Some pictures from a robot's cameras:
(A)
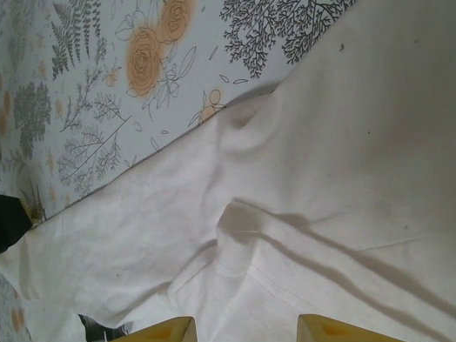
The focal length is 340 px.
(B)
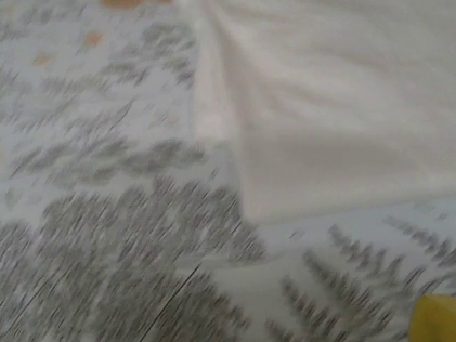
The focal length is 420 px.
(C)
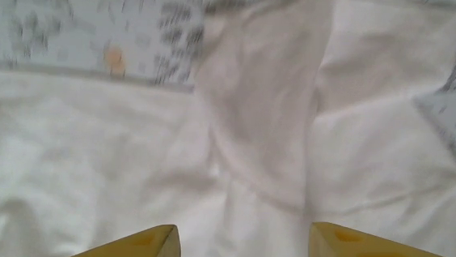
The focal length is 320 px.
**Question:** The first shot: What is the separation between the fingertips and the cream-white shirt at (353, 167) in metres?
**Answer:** 0.079 m

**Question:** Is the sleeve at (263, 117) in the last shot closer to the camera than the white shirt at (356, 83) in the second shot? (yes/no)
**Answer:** yes

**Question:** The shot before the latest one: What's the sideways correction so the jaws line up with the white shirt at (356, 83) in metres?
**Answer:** 0.099 m right

